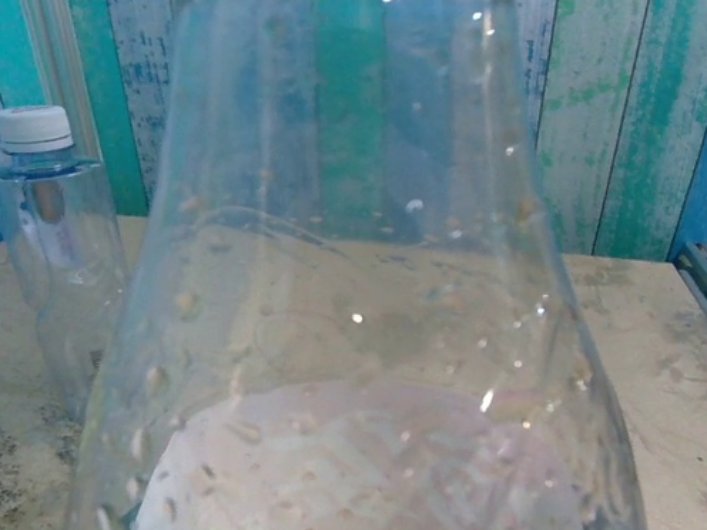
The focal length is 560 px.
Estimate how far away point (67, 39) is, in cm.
64.0
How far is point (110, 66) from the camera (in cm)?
65.8
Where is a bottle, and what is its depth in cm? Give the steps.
Pixel: (53, 203)
Edge pixels: (29, 108), (95, 372)
Apparent span = √((95 - 29)² + (372 - 108)²) = 272 px
Actual span ≈ 14.9 cm
Depth = focal length · actual span / apparent span = 560 · 14.9 / 272 = 30.7 cm
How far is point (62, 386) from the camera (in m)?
0.331
